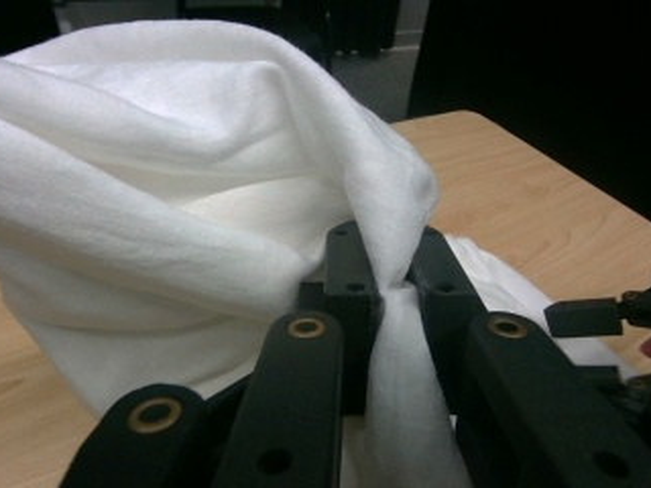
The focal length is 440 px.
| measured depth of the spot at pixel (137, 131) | 104 millimetres |
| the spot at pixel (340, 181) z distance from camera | 116 millimetres |
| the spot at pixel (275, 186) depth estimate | 121 millimetres |
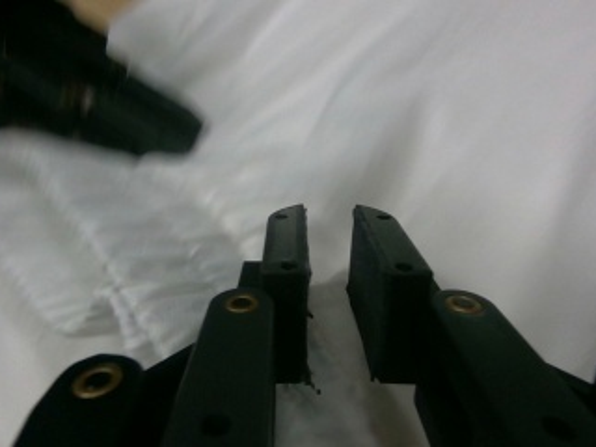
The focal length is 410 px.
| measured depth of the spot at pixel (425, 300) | 75 millimetres |
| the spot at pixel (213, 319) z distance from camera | 65 millimetres |
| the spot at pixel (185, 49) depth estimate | 265 millimetres |
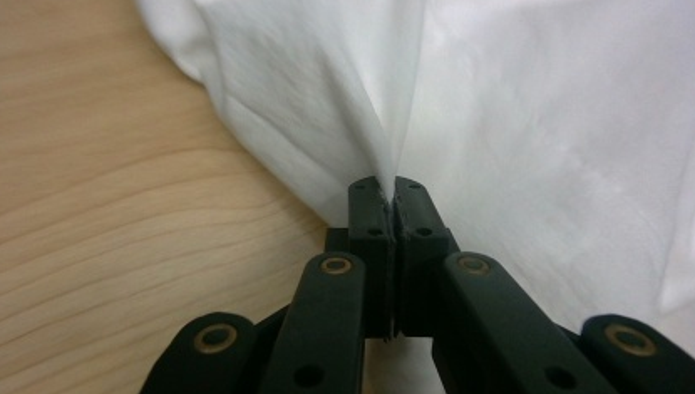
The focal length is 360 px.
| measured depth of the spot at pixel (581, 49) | 164 millimetres |
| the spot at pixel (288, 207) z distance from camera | 134 millimetres |
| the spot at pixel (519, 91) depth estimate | 148 millimetres |
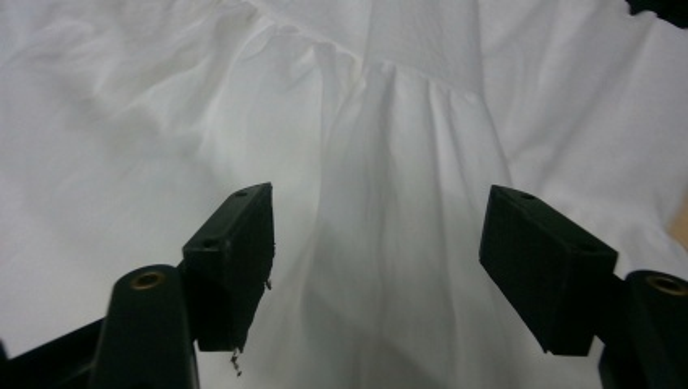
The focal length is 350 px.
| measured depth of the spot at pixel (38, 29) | 281 millimetres |
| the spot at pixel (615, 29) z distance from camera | 262 millimetres |
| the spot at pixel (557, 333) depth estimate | 75 millimetres |
